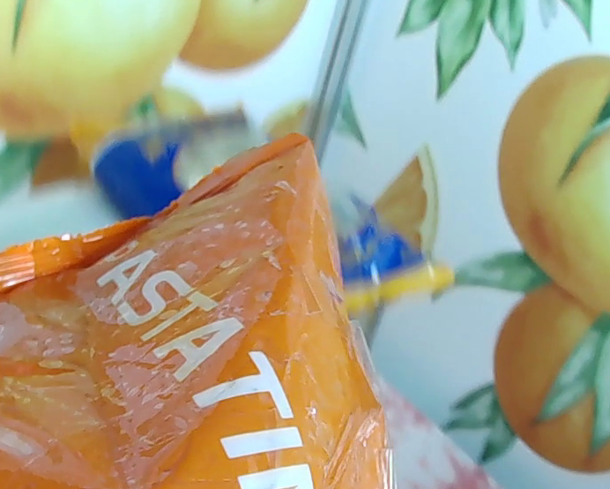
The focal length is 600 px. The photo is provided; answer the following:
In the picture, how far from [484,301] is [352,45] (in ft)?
1.292

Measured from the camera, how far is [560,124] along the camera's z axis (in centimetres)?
64.8

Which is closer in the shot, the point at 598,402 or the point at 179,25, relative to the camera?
the point at 179,25

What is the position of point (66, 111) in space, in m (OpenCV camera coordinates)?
(-0.245, -0.147, 0.582)

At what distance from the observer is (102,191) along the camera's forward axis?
41.8 cm

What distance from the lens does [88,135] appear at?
62.1 cm

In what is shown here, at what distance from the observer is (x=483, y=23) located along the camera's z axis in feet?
2.229

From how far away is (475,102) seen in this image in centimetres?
72.0

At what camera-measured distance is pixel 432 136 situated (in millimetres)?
775

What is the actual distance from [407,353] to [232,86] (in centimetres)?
46.5

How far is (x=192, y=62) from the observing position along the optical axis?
671 mm

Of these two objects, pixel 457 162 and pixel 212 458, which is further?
pixel 457 162

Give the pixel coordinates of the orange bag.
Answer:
[103,420]

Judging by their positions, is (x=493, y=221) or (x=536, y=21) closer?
(x=536, y=21)

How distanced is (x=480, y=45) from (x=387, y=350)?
0.483 metres

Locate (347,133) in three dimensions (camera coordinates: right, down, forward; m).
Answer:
(0.065, -0.164, 0.872)

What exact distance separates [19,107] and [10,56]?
58 mm

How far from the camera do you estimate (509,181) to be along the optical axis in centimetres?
71.5
